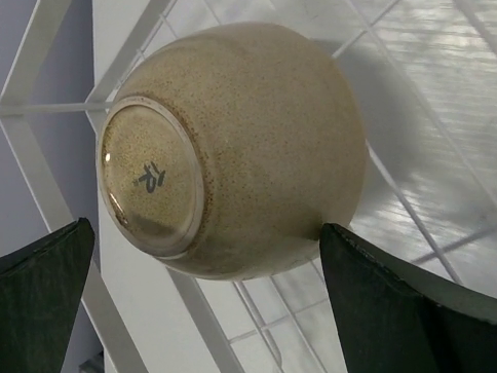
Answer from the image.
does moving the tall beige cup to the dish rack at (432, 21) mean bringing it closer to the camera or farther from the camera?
Farther
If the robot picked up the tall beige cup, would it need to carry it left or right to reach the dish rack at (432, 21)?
Right
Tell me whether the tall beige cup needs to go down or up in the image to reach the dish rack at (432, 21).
Up
